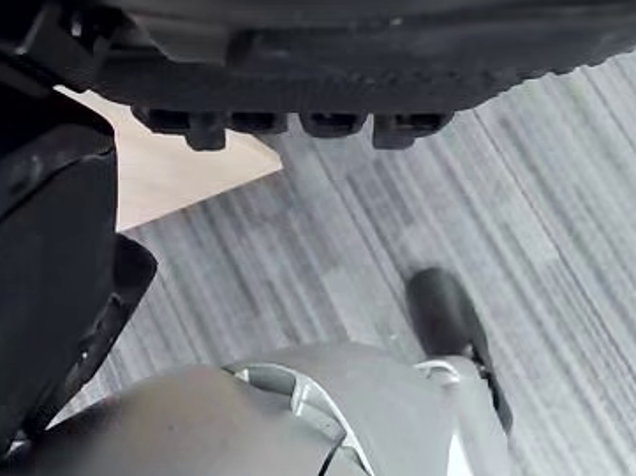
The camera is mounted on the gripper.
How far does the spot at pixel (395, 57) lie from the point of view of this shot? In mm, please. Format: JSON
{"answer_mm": 64}
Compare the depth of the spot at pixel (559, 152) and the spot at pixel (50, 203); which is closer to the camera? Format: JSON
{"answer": "spot at pixel (50, 203)"}
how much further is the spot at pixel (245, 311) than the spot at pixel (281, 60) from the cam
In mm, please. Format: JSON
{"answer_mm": 588}
